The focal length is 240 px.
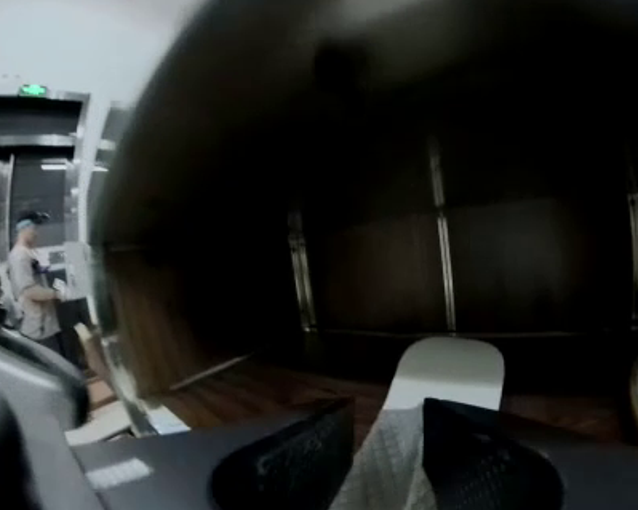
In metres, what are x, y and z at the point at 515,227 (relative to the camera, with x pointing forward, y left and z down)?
(0.318, -0.322, -0.055)

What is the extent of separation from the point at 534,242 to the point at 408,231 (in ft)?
0.763

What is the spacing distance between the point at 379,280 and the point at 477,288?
198 millimetres

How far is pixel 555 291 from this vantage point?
10.82 inches

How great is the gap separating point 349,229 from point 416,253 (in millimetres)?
161

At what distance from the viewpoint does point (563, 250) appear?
0.874ft

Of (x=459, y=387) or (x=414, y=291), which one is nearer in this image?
(x=459, y=387)

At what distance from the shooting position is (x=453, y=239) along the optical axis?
0.389 metres

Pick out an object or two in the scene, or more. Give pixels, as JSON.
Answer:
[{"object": "white waffle-weave slipper", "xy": [400, 493]}]

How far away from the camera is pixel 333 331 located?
1.883 feet

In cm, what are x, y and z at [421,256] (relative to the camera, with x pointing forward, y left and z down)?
(42.9, -19.1, 0.1)

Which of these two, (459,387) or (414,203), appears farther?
(414,203)

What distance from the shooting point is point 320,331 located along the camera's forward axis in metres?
0.595

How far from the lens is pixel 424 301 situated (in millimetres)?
429

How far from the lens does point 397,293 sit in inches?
18.33

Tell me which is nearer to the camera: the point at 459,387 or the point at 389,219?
the point at 459,387

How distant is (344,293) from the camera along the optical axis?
1.809 ft

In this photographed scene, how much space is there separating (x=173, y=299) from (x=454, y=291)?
1.636 ft
